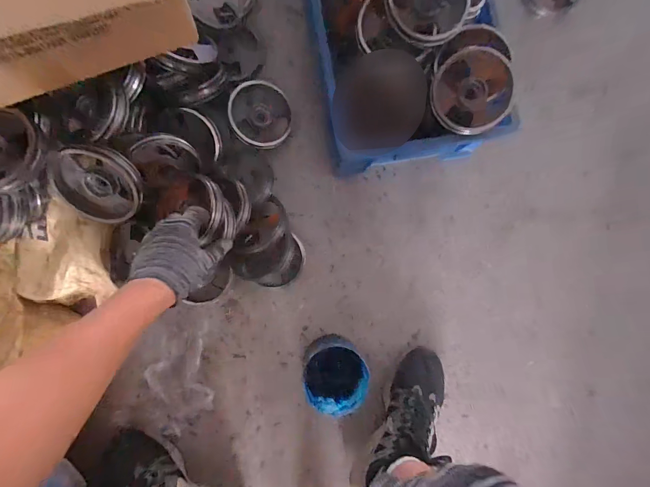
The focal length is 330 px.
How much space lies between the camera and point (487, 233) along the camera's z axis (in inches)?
26.40

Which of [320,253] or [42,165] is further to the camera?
[320,253]

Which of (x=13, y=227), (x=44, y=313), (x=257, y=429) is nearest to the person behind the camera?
(x=13, y=227)

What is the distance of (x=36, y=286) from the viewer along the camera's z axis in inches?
20.88

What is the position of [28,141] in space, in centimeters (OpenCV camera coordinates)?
(-39.1, -13.5, 43.5)

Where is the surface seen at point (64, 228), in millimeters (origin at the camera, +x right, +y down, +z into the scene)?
(-397, -22, 503)

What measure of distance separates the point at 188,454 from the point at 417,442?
41.0 centimetres

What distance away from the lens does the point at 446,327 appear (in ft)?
2.178

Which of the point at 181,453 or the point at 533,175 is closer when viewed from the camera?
the point at 181,453

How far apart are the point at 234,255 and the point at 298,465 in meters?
0.412

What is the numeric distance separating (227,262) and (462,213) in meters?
0.467

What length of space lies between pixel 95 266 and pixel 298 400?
0.417m

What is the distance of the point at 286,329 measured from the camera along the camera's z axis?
2.078 feet

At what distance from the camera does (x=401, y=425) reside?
0.562 metres

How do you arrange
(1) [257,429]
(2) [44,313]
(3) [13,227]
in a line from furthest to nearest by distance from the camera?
(1) [257,429]
(2) [44,313]
(3) [13,227]

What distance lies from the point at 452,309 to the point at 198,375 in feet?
1.662

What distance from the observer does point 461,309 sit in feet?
2.187

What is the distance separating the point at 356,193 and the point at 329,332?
272 mm

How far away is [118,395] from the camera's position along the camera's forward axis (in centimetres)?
59.6

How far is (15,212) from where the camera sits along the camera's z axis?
44.4cm

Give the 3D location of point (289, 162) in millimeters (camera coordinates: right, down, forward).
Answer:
(-68, -156, 632)

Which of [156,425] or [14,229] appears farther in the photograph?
[156,425]

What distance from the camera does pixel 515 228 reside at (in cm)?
67.1
